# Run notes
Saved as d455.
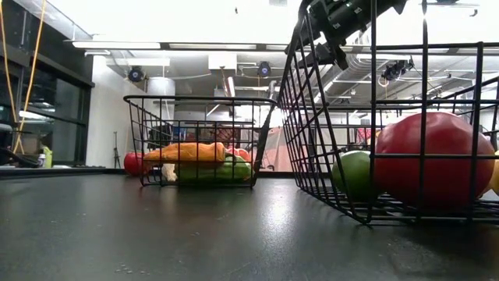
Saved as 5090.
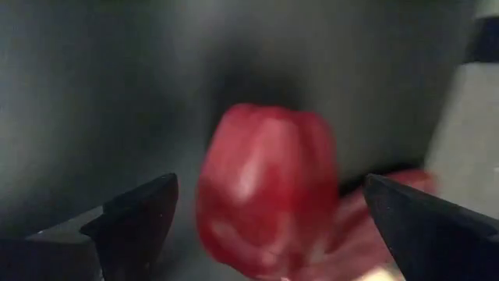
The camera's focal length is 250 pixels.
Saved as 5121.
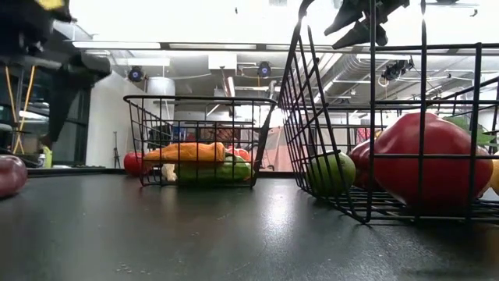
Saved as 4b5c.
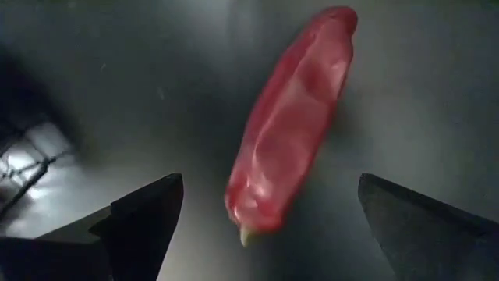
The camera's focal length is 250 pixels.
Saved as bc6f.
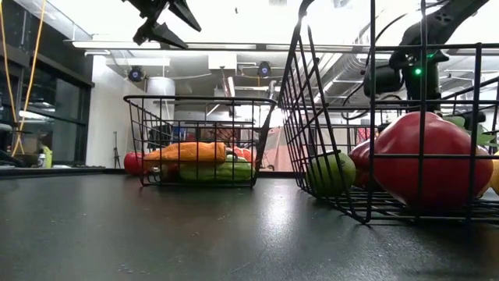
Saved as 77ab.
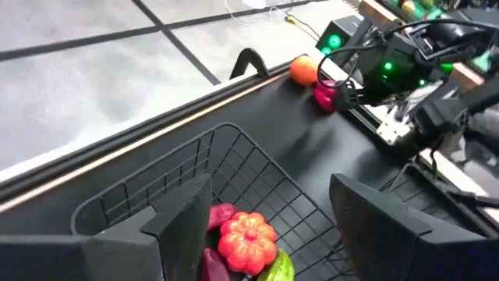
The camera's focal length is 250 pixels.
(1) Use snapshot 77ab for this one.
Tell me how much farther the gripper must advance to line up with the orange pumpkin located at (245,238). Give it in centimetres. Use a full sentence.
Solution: Along where the gripper points, the separation between its tips and the orange pumpkin located at (245,238) is 17.0 cm.
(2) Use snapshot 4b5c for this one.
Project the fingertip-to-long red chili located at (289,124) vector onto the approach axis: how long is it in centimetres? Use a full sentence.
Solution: The axial distance from the jaws to the long red chili located at (289,124) is 1.8 cm.
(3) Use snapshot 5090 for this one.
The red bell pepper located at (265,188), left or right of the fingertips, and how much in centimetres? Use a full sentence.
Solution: Measured left/right from the fingertips, the red bell pepper located at (265,188) sits 0.4 cm left.
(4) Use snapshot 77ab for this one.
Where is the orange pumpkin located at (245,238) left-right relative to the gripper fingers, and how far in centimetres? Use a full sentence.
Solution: The arm's lateral step to align the jaws with the orange pumpkin located at (245,238) is 1.8 cm left.
